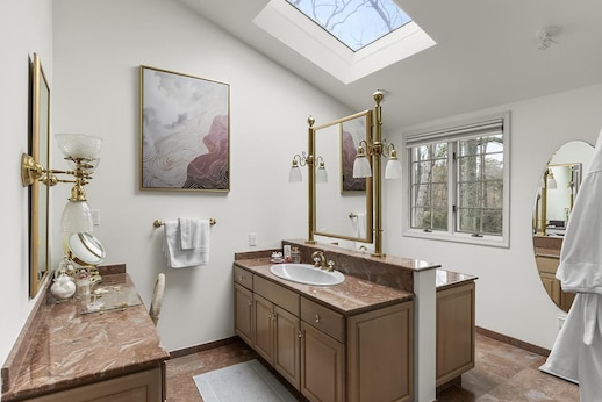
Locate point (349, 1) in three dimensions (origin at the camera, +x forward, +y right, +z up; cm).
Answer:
(280, 43, 174)

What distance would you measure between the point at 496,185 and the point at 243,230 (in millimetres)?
2516

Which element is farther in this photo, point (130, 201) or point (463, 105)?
point (463, 105)

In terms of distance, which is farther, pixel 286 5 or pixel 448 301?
pixel 286 5

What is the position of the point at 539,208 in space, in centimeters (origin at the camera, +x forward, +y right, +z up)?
(264, 204, -7)

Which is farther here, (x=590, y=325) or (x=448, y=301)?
(x=448, y=301)

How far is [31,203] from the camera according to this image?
1409mm

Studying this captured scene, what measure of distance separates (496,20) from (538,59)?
1.78 feet

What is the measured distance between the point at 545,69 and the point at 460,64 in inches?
23.9

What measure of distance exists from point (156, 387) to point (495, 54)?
2.92 metres

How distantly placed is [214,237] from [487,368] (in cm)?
255

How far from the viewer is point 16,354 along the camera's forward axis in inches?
42.2

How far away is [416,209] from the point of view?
386cm

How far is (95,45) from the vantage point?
250 cm

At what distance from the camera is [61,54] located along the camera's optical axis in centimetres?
238

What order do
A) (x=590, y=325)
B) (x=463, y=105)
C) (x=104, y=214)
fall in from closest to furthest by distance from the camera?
1. (x=590, y=325)
2. (x=104, y=214)
3. (x=463, y=105)

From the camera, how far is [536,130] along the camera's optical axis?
107 inches

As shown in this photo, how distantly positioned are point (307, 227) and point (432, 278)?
5.41ft

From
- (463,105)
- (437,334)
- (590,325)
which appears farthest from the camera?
(463,105)

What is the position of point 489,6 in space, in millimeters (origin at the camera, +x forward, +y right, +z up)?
(1983, 1193, 1227)

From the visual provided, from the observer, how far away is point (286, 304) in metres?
2.22

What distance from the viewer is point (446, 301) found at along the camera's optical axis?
2.14 metres

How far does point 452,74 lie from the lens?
2686mm
